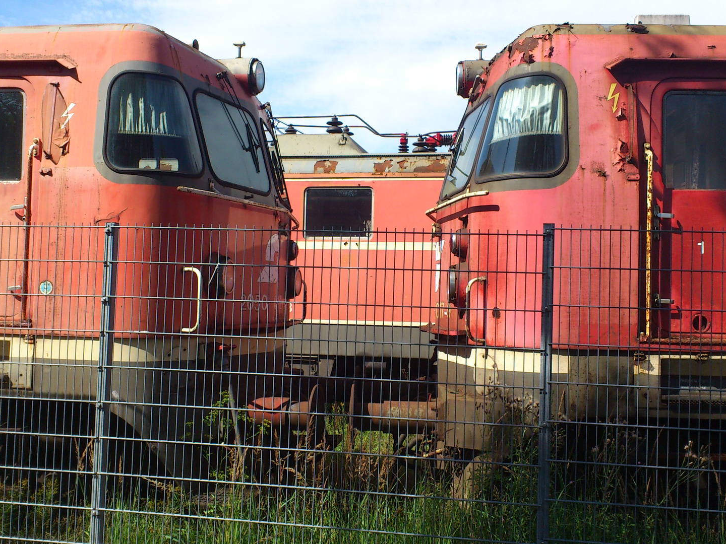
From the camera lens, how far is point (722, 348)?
161 inches

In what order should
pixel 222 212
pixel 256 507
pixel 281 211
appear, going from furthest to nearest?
pixel 281 211, pixel 222 212, pixel 256 507

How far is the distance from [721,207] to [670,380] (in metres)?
1.19

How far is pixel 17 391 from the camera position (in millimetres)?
4357

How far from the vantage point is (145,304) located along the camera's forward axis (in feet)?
14.9

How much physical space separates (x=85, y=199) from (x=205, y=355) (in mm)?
1538

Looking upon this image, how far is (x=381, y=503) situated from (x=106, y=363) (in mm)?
1944

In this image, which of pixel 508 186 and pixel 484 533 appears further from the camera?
pixel 508 186

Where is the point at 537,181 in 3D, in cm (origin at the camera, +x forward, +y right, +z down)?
(437, 114, -59)

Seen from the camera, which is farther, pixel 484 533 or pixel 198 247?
pixel 198 247

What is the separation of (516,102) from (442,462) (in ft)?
8.10

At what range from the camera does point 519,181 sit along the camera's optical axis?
4.42 m

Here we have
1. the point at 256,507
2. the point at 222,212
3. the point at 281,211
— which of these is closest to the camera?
the point at 256,507

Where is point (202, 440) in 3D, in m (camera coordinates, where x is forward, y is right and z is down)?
(4.46, -1.06, 1.12)

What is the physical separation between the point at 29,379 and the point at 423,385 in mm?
3319

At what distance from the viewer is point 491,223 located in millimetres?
4555

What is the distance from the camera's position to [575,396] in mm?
4140

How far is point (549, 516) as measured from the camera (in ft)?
12.7

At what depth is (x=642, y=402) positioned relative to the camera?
4.16m

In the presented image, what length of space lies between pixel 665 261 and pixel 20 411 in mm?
4719

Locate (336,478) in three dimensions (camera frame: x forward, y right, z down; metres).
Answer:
(4.08, -0.16, 1.26)

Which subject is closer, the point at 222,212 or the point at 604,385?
the point at 604,385

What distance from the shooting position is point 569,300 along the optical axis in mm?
3858
